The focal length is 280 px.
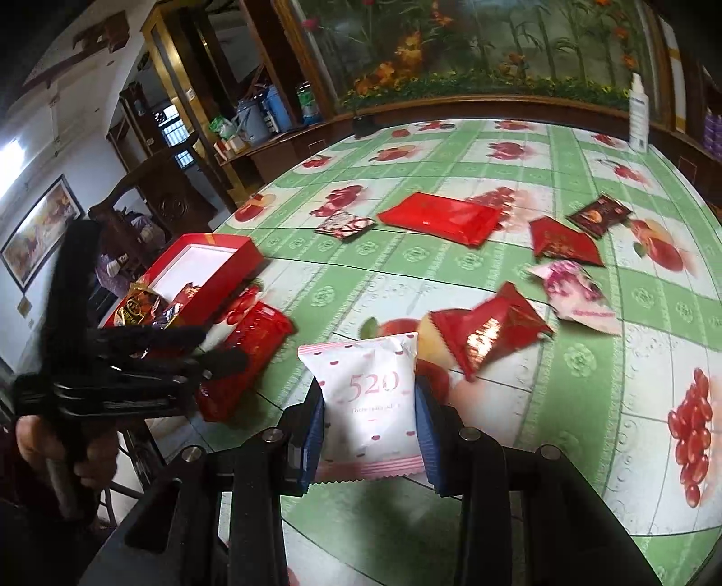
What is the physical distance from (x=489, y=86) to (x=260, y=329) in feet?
4.488

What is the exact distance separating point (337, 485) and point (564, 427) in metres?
0.127

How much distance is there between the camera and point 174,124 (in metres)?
2.702

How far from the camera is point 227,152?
1644 mm

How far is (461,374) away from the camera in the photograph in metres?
0.154

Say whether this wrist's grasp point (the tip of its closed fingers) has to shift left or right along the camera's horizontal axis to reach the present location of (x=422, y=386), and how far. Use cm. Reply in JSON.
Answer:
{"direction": "right", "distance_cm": 2.0}

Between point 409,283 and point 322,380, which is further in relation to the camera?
point 409,283

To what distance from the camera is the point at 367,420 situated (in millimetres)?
103

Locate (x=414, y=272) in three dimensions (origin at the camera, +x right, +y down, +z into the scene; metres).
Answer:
(0.038, -0.031, 0.223)

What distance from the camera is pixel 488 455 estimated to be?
6.5 cm

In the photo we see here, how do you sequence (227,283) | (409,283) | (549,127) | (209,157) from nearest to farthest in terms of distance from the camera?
1. (409,283)
2. (227,283)
3. (549,127)
4. (209,157)

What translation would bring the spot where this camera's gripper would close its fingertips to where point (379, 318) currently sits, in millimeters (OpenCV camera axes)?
(7, -30, 72)

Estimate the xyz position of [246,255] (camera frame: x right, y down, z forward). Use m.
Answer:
(-0.133, -0.060, 0.279)

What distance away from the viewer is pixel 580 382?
0.401 feet

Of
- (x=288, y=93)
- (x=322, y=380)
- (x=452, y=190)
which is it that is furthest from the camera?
(x=288, y=93)

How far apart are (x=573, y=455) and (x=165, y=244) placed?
4.069 meters

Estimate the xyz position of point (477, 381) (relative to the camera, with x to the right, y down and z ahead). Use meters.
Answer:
(0.062, 0.041, 0.147)

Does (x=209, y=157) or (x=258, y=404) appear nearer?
(x=258, y=404)

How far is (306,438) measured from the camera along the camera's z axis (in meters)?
0.076

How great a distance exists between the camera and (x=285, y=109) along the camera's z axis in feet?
4.366

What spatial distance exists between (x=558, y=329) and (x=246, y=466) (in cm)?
18.1

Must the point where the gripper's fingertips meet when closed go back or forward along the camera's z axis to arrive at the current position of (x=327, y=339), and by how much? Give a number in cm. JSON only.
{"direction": "forward", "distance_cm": 7.4}

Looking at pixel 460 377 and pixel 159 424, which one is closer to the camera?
pixel 460 377

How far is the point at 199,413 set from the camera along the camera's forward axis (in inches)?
7.41

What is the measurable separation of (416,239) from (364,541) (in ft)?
0.791

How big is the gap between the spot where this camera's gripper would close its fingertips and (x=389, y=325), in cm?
7.2

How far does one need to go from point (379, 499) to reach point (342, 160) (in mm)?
571
